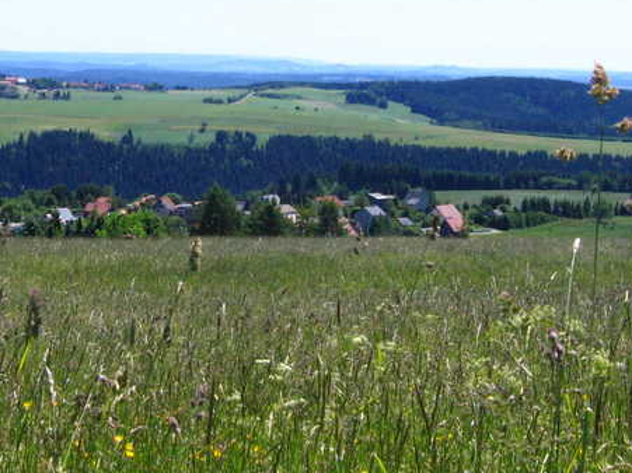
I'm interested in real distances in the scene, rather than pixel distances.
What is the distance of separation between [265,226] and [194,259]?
3026 centimetres

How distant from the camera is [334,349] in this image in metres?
5.23

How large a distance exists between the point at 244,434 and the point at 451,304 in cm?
384

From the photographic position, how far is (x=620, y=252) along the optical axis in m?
17.5

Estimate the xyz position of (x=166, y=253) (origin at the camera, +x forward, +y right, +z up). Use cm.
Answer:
(1816, -299, -35)

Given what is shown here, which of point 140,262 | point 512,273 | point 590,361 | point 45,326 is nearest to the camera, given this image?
point 590,361

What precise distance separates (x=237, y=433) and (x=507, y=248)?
16.2 meters

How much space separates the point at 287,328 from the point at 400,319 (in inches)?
32.4

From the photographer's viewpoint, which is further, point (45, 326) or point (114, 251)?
point (114, 251)

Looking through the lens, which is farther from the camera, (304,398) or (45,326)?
(45,326)

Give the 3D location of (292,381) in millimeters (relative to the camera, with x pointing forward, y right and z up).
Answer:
(4267, -113, -667)

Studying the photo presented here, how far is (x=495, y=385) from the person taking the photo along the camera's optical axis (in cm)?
394

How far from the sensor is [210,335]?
6.22 metres

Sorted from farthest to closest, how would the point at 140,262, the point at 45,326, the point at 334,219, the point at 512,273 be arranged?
1. the point at 334,219
2. the point at 140,262
3. the point at 512,273
4. the point at 45,326

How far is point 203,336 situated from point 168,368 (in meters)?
1.41

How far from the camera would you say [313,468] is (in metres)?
3.45

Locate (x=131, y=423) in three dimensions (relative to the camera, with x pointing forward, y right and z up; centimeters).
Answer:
(401, -81, -81)

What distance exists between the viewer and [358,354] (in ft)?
15.2

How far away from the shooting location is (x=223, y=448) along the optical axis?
3.82 m

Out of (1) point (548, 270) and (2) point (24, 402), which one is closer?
(2) point (24, 402)

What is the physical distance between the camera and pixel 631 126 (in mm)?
3406

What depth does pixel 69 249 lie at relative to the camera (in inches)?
734

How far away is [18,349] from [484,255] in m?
13.5
